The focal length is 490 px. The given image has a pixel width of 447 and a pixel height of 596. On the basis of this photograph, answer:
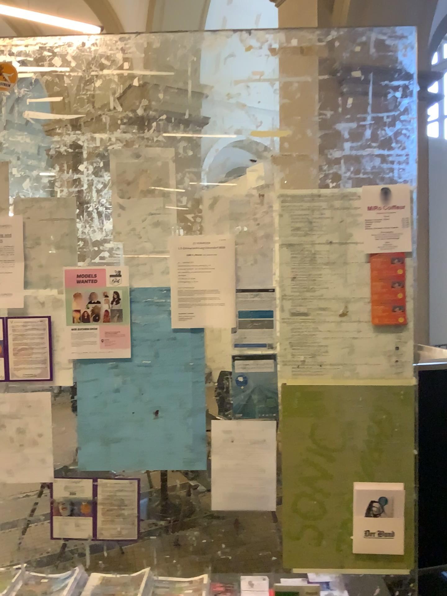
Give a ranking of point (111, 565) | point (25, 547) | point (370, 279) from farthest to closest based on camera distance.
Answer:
point (25, 547)
point (111, 565)
point (370, 279)

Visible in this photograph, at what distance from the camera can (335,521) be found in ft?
5.28

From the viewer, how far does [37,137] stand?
5.32ft

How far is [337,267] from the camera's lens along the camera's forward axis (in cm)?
159

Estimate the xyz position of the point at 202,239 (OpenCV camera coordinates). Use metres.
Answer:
(-0.06, -0.17, 1.58)

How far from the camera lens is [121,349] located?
159 centimetres

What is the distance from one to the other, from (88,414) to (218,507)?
53 centimetres

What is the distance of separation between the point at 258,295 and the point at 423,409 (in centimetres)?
132

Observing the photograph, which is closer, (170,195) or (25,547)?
(170,195)

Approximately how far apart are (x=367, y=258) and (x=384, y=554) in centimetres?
94

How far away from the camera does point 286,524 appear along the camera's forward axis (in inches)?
63.8

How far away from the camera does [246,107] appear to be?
158 centimetres

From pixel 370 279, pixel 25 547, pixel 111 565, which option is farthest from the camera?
pixel 25 547

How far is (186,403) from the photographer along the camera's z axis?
5.33 feet

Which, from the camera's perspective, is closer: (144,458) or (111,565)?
(144,458)

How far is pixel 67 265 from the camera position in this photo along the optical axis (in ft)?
5.31

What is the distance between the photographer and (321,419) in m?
1.61

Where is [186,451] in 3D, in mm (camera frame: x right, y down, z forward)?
(-119, 527, 1623)

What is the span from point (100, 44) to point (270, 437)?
138 centimetres

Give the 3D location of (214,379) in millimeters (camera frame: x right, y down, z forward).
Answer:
(-27, 288, 1611)

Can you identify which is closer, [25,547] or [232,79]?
[232,79]

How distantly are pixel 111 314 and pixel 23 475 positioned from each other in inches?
24.9

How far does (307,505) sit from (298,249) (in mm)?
835
